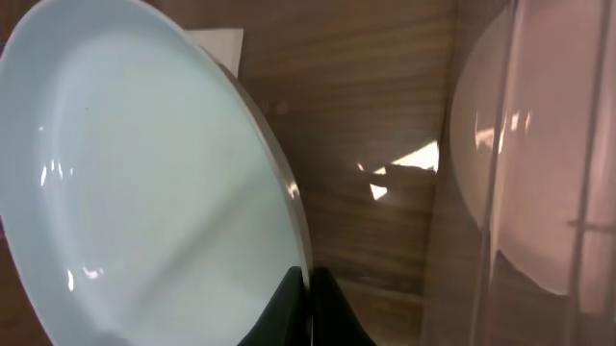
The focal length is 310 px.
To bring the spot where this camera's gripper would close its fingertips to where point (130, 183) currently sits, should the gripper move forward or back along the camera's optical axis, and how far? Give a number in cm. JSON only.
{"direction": "forward", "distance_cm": 5.7}

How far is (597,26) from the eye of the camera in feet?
0.55

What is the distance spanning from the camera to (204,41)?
242 millimetres

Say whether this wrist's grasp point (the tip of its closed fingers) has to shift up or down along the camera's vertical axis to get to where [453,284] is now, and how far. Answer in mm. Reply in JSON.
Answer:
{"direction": "down", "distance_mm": 32}

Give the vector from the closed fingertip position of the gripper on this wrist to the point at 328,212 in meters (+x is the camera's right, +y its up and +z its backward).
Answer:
(0.016, 0.007, -0.113)

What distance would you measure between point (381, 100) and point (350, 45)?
4.4 centimetres

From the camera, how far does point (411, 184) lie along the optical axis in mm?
193

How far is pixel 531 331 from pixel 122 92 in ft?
0.80

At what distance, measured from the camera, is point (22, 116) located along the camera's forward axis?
15.7cm

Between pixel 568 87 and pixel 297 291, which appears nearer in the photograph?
pixel 297 291

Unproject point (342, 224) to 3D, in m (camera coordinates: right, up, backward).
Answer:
(0.024, -0.035, -0.205)

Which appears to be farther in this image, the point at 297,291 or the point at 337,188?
the point at 337,188

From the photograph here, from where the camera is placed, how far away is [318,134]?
0.698 ft

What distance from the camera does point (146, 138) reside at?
139mm

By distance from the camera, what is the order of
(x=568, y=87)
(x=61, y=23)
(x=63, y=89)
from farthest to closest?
(x=568, y=87), (x=63, y=89), (x=61, y=23)

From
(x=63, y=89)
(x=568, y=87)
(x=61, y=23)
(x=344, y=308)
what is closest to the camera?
(x=344, y=308)

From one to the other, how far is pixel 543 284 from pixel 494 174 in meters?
0.07

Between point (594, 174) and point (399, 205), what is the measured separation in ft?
0.34

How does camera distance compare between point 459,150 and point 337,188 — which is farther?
point 337,188

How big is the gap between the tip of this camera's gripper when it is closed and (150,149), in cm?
9.4

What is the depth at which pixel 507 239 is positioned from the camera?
0.18m

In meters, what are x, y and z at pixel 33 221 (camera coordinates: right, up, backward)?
(-0.154, -0.028, -0.175)

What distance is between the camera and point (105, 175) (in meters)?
0.16

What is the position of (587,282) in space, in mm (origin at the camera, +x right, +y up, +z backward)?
(150, -59, -164)

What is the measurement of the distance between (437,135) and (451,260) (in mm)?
76

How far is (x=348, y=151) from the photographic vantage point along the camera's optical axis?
0.21 metres

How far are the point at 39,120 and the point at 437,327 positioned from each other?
0.25 meters
